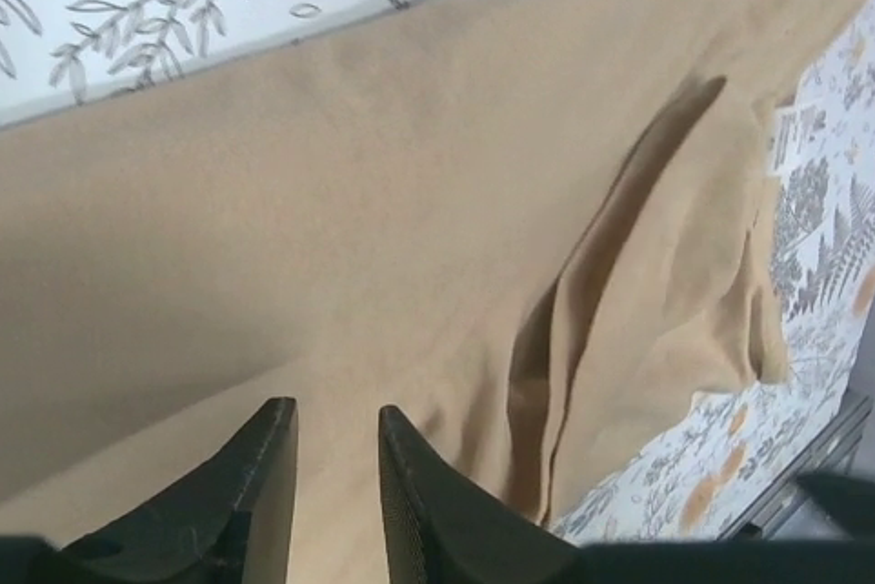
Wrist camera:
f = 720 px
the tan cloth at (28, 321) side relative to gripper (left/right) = left
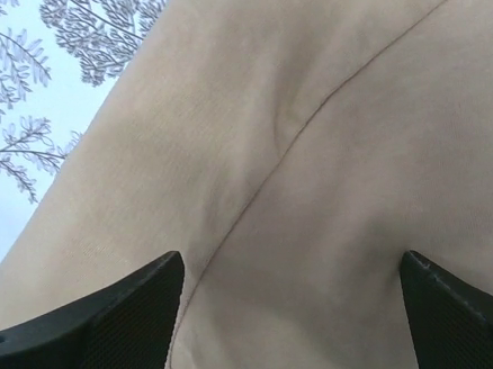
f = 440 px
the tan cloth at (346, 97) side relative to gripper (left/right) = right
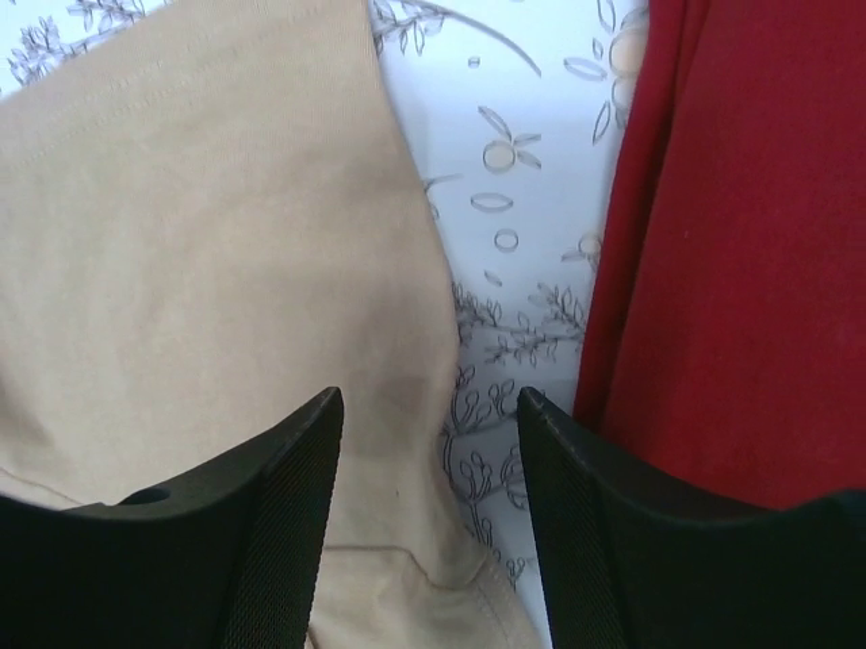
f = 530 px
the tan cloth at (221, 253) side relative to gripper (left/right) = left
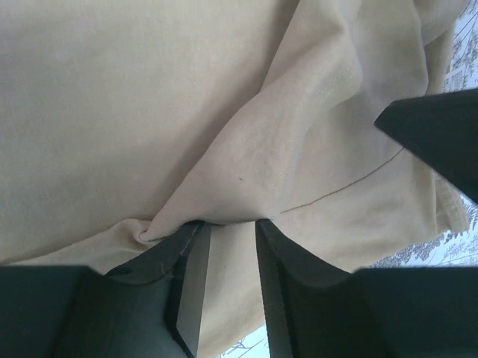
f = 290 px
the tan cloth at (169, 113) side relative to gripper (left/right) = left
